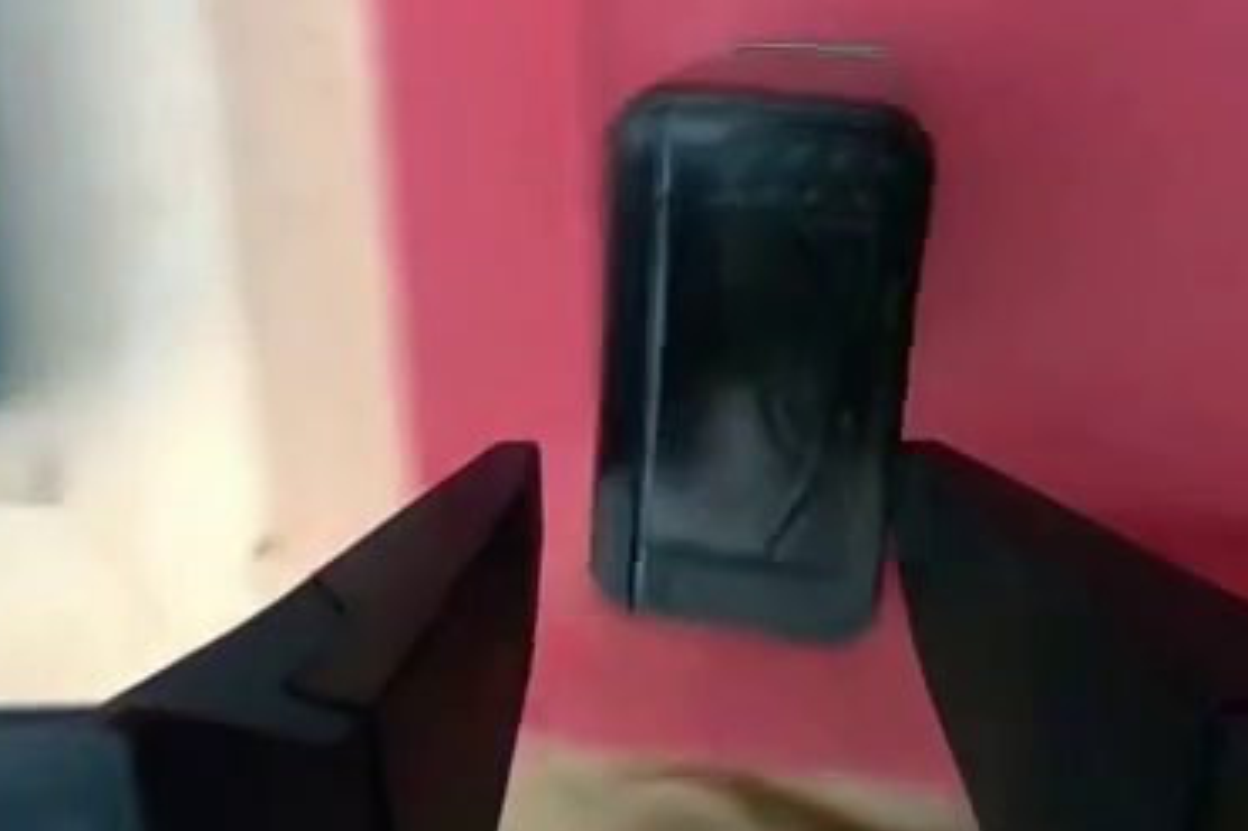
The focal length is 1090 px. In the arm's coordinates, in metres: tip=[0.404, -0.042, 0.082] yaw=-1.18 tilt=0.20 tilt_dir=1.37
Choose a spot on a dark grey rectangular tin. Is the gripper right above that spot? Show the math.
Dark grey rectangular tin: at (761, 358)
Where the gripper would land: (710, 505)
Error right in the image ≈ 0.005 m
Error up in the image ≈ 0.016 m
Image right, in the arm's axes = (cos(yaw), sin(yaw)) = (cos(-1.18), sin(-1.18)) = (0.381, -0.925)
Image up, in the arm's axes = (-sin(yaw), cos(yaw)) = (0.925, 0.381)
Move = error right · image right + error up · image up = 0.005 · (0.381, -0.925) + 0.016 · (0.925, 0.381) = (0.017, 0.001) m
Goal = tip + move = (0.404, -0.042) + (0.017, 0.001) = (0.421, -0.041) m
Length of the move = √(0.017² + 0.001²) = 0.017 m
Lined up (within 0.02 m)? 0.017 < 0.02, so yes
